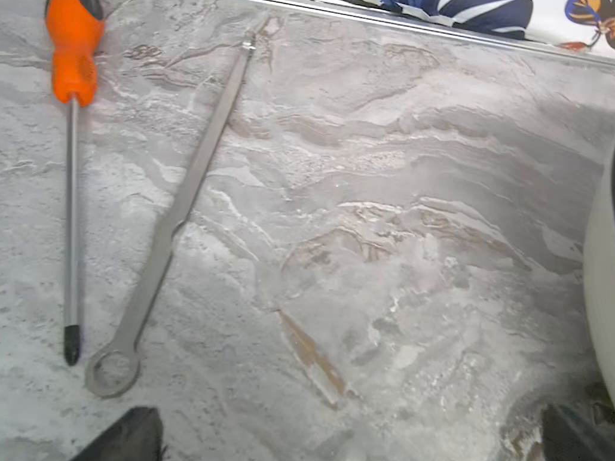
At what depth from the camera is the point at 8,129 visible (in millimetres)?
248

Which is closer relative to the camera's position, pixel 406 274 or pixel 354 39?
pixel 406 274

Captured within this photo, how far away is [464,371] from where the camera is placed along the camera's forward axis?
0.674 ft

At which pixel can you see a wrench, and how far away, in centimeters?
(173,218), 22.6 centimeters

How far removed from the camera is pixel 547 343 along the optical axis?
0.219 meters

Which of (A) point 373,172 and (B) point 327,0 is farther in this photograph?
(B) point 327,0

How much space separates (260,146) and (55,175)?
0.372ft

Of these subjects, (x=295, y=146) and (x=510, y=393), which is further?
(x=295, y=146)

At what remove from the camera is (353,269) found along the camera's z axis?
229 millimetres

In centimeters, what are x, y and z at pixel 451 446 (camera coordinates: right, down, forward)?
(6.8, 9.4, 18.6)

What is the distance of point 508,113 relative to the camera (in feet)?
1.066

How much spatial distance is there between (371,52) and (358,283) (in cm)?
21.4

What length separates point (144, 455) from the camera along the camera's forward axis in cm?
10.0

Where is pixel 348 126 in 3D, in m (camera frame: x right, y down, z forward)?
(0.032, -0.072, 0.289)

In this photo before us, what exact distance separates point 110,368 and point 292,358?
0.256 ft

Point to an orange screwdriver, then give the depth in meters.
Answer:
(73, 31), 0.263 meters

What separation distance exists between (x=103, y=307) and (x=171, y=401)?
0.053 metres

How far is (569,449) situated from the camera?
82 mm

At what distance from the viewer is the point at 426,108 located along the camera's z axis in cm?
31.3
